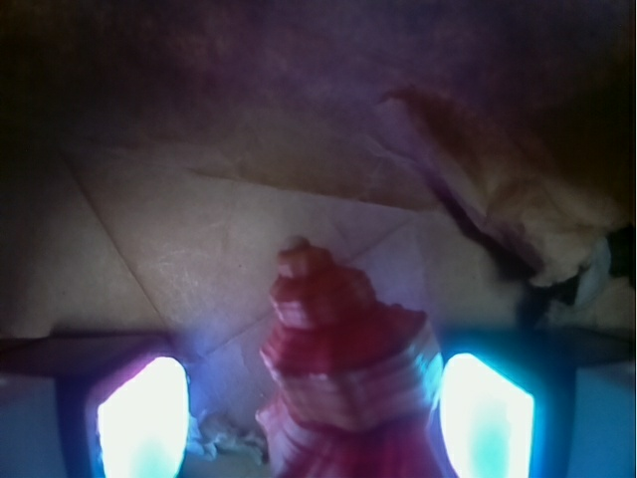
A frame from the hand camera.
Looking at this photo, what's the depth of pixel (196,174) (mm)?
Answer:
77
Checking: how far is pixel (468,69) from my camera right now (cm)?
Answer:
6.7
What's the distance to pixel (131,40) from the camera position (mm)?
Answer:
68
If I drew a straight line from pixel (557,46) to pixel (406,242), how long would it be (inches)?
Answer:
2.2
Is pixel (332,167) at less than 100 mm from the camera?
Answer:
yep
